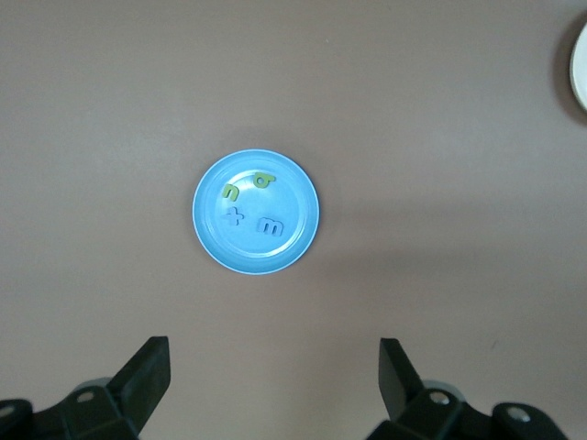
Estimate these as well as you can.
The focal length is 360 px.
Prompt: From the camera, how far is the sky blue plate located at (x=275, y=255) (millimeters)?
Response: 587 millimeters.

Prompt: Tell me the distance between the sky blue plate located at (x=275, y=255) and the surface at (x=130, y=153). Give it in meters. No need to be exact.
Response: Looks like 0.28 meters.

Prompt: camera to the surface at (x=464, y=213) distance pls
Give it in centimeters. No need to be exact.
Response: I'd estimate 61 centimeters.

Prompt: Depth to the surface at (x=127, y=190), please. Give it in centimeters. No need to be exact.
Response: The camera is 57 centimeters from the surface at (x=127, y=190).

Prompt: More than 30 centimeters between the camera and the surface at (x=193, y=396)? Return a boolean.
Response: True

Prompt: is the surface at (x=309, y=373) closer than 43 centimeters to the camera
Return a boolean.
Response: False

